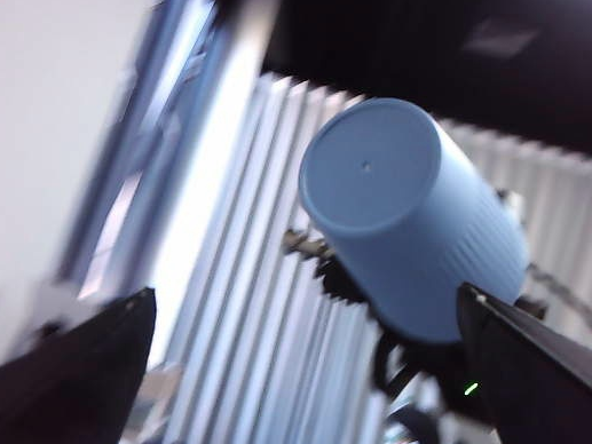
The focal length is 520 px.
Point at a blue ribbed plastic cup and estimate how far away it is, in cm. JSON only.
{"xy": [399, 201], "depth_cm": 21.4}
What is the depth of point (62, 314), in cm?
129.4
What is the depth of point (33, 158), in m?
1.345
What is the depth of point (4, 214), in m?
1.275
